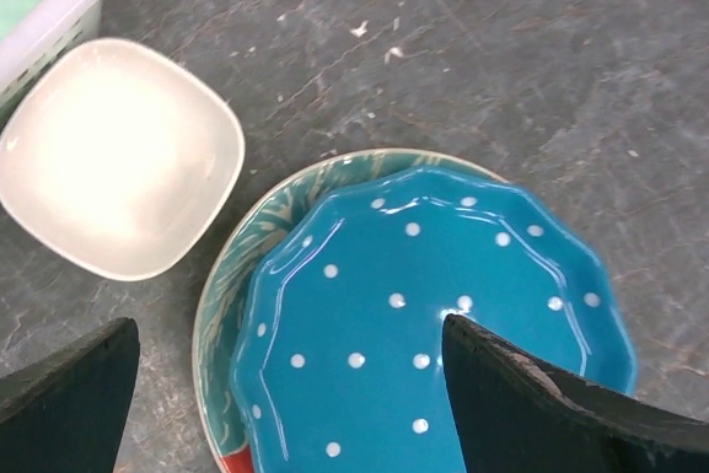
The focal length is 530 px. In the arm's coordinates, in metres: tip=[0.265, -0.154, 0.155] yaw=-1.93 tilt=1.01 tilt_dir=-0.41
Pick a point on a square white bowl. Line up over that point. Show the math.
Square white bowl: pixel (118, 154)
Spot straight below the gripper: (269, 329)
Gap right in the image ≈ -0.077 m
Gap up in the image ≈ 0.090 m
Image right, in the arm's axes = (cos(yaw), sin(yaw)) = (cos(-1.93), sin(-1.93)) = (-0.352, -0.936)
Image up, in the arm's axes = (-sin(yaw), cos(yaw)) = (0.936, -0.352)
Move = gap right · image right + gap up · image up = -0.077 · (-0.352, -0.936) + 0.090 · (0.936, -0.352) = (0.111, 0.040) m
Target = tip + move = (0.265, -0.154) + (0.111, 0.040) = (0.376, -0.114) m
Distance to move = √(0.111² + 0.040²) = 0.118 m
Already lined up (within 0.02 m)? 0.118 ≥ 0.02, so no
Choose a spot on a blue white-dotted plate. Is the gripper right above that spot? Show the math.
Blue white-dotted plate: pixel (425, 243)
Spot straight below the gripper: (269, 329)
Gap right in the image ≈ 0.081 m
Gap up in the image ≈ 0.043 m
Image right, in the arm's axes = (cos(yaw), sin(yaw)) = (cos(-1.93), sin(-1.93)) = (-0.352, -0.936)
Image up, in the arm's axes = (-sin(yaw), cos(yaw)) = (0.936, -0.352)
Move = gap right · image right + gap up · image up = 0.081 · (-0.352, -0.936) + 0.043 · (0.936, -0.352) = (0.012, -0.091) m
Target = tip + move = (0.265, -0.154) + (0.012, -0.091) = (0.277, -0.245) m
Distance to move = √(0.012² + (-0.091)²) = 0.092 m
Lined up (within 0.02 m)? 0.092 ≥ 0.02, so no
